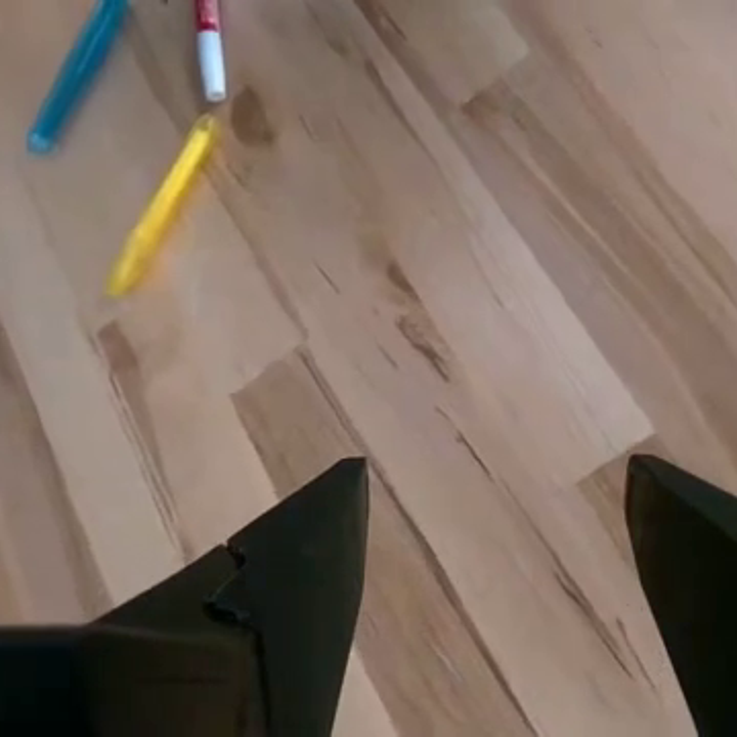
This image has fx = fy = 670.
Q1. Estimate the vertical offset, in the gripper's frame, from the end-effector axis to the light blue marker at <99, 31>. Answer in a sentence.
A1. To bring the jaws onto the light blue marker at <99, 31> vertically in the wrist view, the gripper should travel 9.6 centimeters up.

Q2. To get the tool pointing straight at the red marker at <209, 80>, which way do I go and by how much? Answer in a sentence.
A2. Pointing the fingers straight at the red marker at <209, 80> calls for a shift of 11.3 centimeters left and 7.2 centimeters up.

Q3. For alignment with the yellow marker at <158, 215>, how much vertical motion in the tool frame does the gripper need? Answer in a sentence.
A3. According to the wrist camera, the yellow marker at <158, 215> sits relative to the claw's center line at 1.7 centimeters up.

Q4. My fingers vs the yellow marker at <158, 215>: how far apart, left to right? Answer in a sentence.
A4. The lateral shift required before the jaws line up with the yellow marker at <158, 215> is 13.4 centimeters left.

